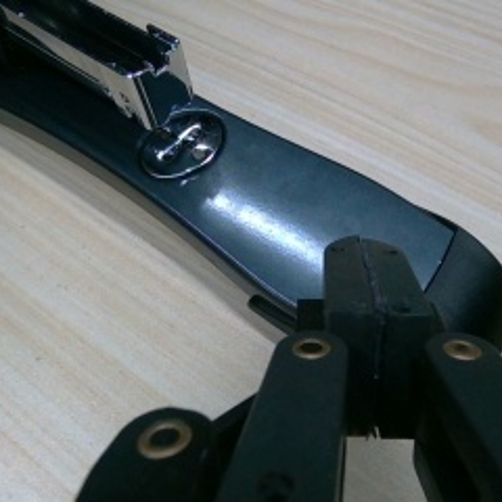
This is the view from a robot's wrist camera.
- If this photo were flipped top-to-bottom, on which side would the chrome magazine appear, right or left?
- left
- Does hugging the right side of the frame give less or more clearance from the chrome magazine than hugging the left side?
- more
